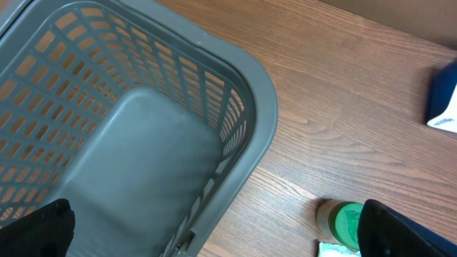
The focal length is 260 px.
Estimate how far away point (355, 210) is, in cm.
37.6
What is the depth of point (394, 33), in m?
0.523
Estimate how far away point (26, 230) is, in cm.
7.5
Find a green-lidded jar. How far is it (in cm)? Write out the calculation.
Position in the image: (338, 215)
Opposite edges: (336, 242), (340, 201)
Size in the image = √((340 − 336)² + (242 − 201)²) = 41 px
Actual size ≈ 6.0 cm
Depth = focal length × actual size / size in the image = 260 × 6.0 / 41 = 38.0 cm
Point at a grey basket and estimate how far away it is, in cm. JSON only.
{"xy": [113, 112], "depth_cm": 50.4}
